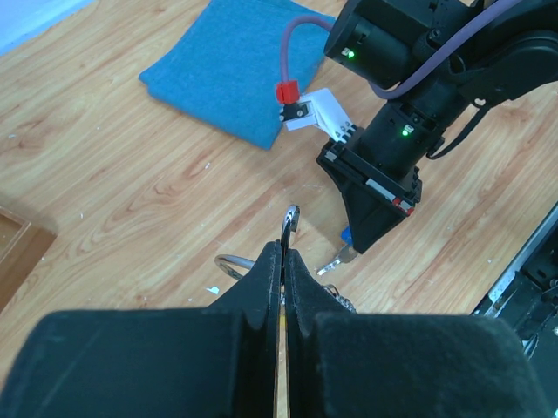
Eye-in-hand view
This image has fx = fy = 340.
- What distance separates the surface at (453,320) from the camera?
A: 0.6 cm B: 3.4 cm C: 1.9 cm D: 1.1 cm
- B
- What distance separates the surface at (439,207) from the camera?
A: 42.8 cm B: 134.4 cm C: 75.9 cm D: 24.2 cm
- A
- What distance separates the surface at (152,305) from the camera?
A: 38.3 cm B: 24.4 cm
- A
